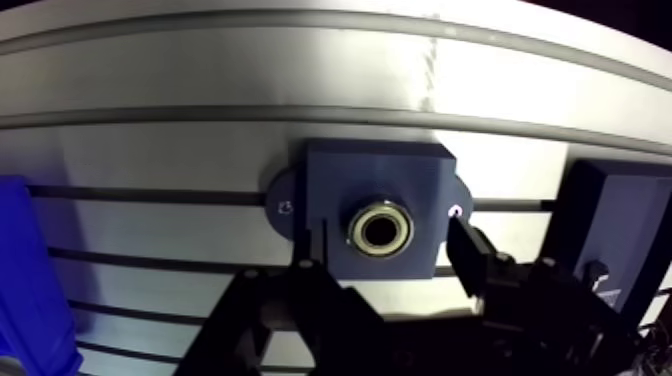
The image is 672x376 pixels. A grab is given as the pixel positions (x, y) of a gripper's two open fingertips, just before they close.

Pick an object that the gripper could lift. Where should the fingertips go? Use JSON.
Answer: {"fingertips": [[573, 268], [610, 269]]}

